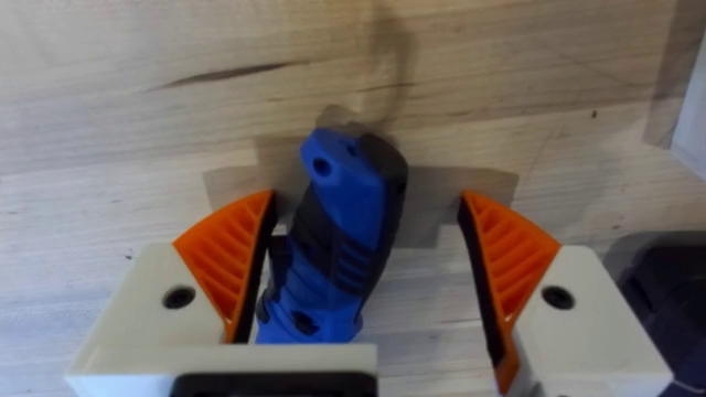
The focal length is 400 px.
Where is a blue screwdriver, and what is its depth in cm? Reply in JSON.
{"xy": [335, 238], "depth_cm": 16.3}
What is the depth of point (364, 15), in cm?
15.1
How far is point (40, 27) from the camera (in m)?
0.152
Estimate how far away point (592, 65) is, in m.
0.163
